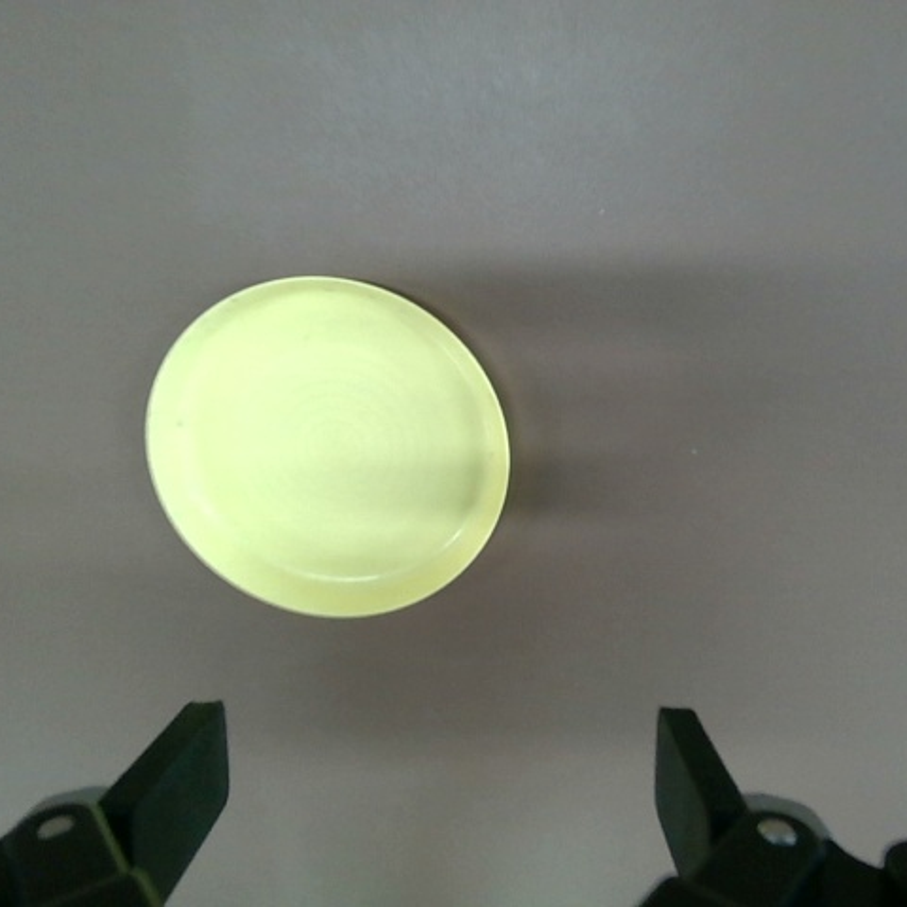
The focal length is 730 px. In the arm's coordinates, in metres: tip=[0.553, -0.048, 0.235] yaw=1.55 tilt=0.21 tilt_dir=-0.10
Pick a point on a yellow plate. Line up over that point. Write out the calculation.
Yellow plate: pixel (331, 448)
Spot straight below the gripper: (478, 429)
Gap right in the image ≈ -0.079 m
Gap up in the image ≈ -0.012 m
Image right, in the arm's axes = (cos(yaw), sin(yaw)) = (cos(1.55), sin(1.55)) = (0.021, 1.000)
Image up, in the arm's axes = (-sin(yaw), cos(yaw)) = (-1.000, 0.021)
Move = gap right * image right + gap up * image up = -0.079 * (0.021, 1.000) + (-0.012) * (-1.000, 0.021) = (0.010, -0.079) m
Goal = tip + move = (0.553, -0.048) + (0.010, -0.079) = (0.563, -0.127) m
Distance to move = sqrt(0.010^2 + (-0.079)^2) = 0.080 m
Already lined up (within 0.02 m)? 0.080 >= 0.02, so no
